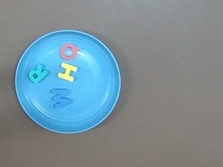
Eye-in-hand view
Q1. What distance is there between the spot at pixel column 199, row 11 and the blue plate near column 68, row 81? Use a full sentence.
A1. The 3D distance between the spot at pixel column 199, row 11 and the blue plate near column 68, row 81 comes to 28.1 cm.

Q2. How far is the spot at pixel column 111, row 165 located from the spot at pixel column 103, row 56? Use a full sentence.
A2. distance from the spot at pixel column 111, row 165 to the spot at pixel column 103, row 56 is roughly 22.3 cm

Q3. Determine the distance from the spot at pixel column 91, row 154 to the spot at pixel column 108, row 7. Use a full sentence.
A3. In the real scene, the spot at pixel column 91, row 154 and the spot at pixel column 108, row 7 are separated by 29.3 cm, point to point.

